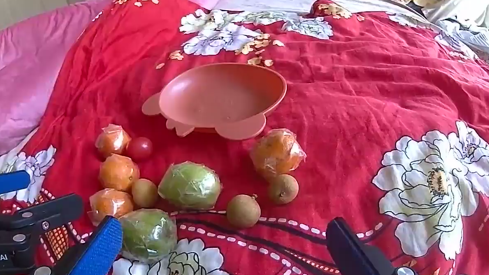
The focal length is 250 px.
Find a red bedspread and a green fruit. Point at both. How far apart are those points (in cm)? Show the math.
Red bedspread: pixel (422, 147), depth: about 18.4 cm
Green fruit: pixel (189, 186), depth: about 19.6 cm
Gap in the image plane: about 21.7 cm
Depth gap = 19.6 - 18.4 = 1.2 cm
Distance = sqrt(gap in the image plane^2 + depth gap^2) = sqrt(21.7^2 + 1.2^2) = 21.7 cm
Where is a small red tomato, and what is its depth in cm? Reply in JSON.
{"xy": [139, 148], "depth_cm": 25.8}
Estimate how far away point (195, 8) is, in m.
0.594
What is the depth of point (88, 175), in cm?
25.0
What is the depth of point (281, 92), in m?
0.265
